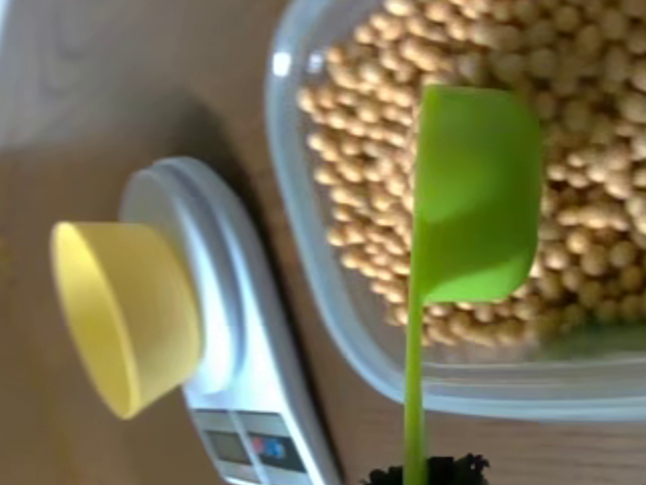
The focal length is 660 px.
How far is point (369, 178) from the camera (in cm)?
18.6
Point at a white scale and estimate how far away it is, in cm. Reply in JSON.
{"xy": [252, 409], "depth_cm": 39.0}
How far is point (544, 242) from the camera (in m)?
0.16
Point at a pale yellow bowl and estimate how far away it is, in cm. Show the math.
Pixel: (125, 294)
Endpoints: (97, 223), (164, 391)
Size in the image = sqrt((164 - 97)^2 + (391 - 223)^2) = 181 px
Actual size: about 9.8 cm
Distance = focal length * actual size / size in the image = 660 * 9.8 / 181 = 35.7 cm
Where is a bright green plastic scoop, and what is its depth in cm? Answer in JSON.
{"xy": [479, 170], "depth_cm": 12.4}
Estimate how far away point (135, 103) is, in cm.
46.0
